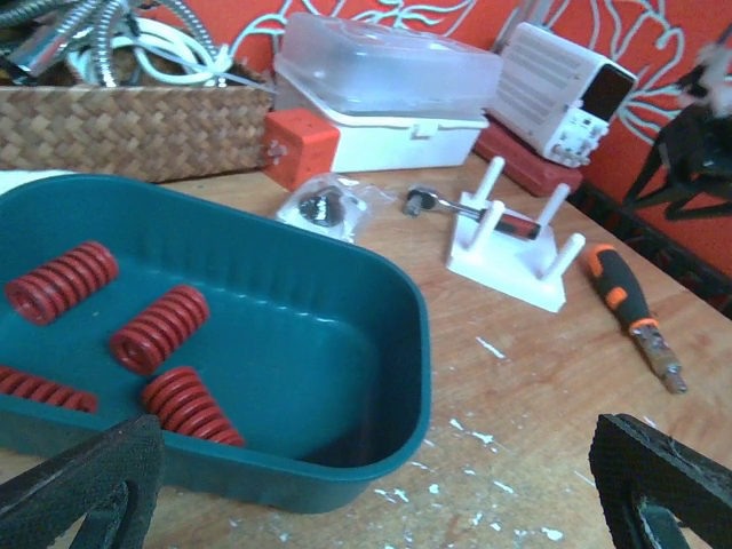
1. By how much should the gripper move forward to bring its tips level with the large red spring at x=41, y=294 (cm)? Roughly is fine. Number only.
14
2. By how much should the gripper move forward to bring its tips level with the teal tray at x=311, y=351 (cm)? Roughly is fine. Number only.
18
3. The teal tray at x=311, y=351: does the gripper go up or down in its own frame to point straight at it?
down
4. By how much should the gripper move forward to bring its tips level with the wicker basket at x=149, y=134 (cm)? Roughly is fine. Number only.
29
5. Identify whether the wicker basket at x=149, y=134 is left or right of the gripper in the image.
left
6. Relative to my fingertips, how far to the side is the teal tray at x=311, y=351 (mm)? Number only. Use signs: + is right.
-45
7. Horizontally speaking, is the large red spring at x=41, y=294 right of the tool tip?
Nope
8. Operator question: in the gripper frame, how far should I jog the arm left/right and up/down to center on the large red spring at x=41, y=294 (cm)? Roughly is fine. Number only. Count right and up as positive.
(-18, -4)
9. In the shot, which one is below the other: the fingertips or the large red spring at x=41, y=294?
The fingertips
